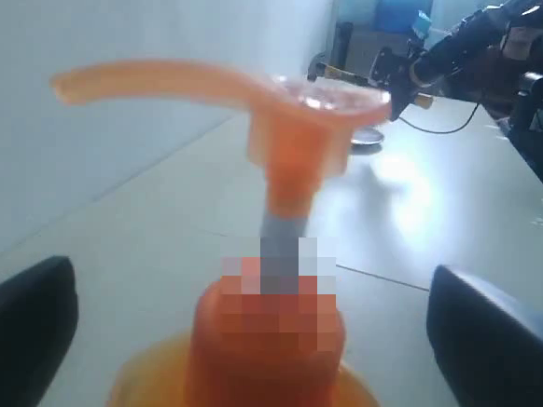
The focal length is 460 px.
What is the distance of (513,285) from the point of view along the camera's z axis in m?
0.568

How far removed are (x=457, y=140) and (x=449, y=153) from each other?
0.119 metres

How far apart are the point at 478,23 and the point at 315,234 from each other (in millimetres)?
469

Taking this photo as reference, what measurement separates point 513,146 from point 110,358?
3.410 ft

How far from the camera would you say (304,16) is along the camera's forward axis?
1.325 metres

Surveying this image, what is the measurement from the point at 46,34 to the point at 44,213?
0.636ft

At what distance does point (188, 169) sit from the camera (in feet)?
2.522

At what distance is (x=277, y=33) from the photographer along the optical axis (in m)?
1.115

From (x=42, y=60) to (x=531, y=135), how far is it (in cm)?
112.2

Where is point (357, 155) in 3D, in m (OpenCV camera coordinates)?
(0.176, -0.099, 0.935)

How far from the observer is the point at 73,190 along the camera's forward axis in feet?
1.796

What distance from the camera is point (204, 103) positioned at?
86.1 cm

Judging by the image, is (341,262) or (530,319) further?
(341,262)

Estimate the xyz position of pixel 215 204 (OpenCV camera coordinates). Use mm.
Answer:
(-81, 1, 669)

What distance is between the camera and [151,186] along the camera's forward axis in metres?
0.699

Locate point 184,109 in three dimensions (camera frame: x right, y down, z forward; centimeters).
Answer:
(-14.8, -16.0, 77.1)

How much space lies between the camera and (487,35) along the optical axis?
77.1cm

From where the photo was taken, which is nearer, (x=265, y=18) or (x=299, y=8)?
(x=265, y=18)

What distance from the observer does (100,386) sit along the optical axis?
1.227ft

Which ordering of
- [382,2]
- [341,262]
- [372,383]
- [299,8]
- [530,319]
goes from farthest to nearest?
1. [382,2]
2. [299,8]
3. [341,262]
4. [372,383]
5. [530,319]

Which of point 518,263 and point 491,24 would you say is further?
point 491,24

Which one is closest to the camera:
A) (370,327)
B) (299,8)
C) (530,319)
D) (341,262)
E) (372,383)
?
(530,319)

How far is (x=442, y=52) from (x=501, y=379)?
0.818m
